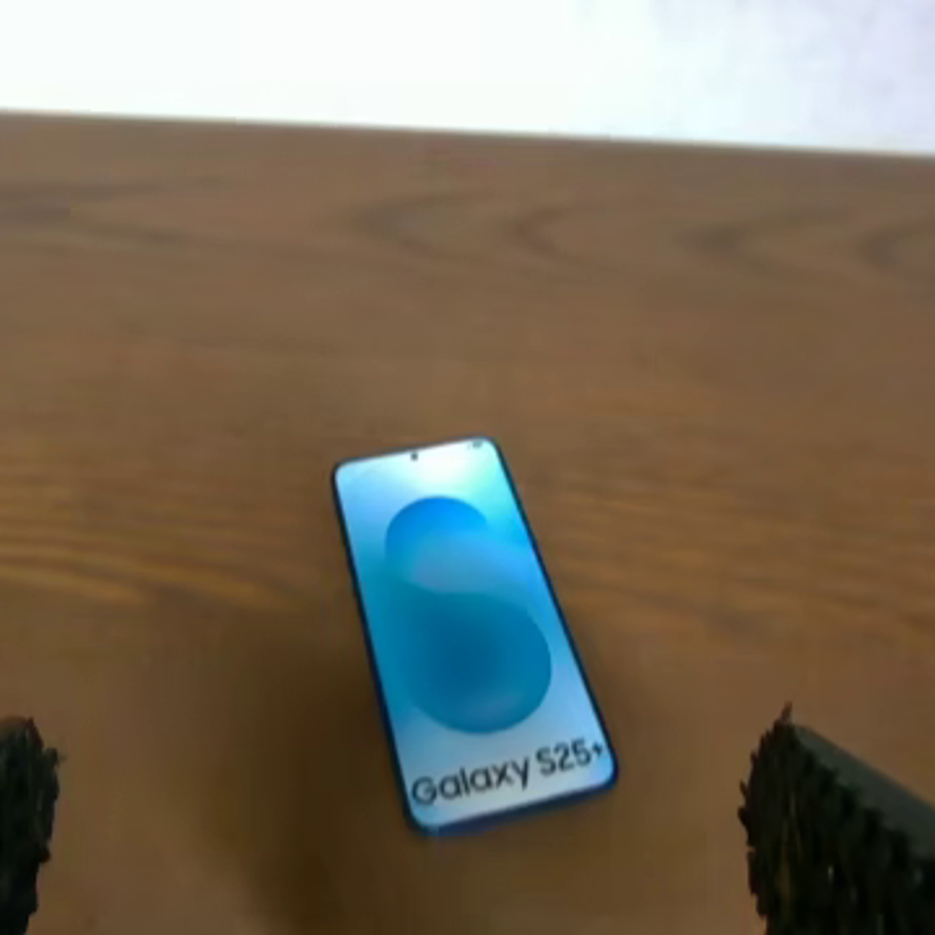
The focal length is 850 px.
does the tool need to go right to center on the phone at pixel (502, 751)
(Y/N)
Y
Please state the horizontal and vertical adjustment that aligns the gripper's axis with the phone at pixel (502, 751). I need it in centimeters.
You'd move 3.3 cm right and 14.3 cm down.
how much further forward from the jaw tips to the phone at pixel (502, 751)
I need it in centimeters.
That'd be 14.7 cm.
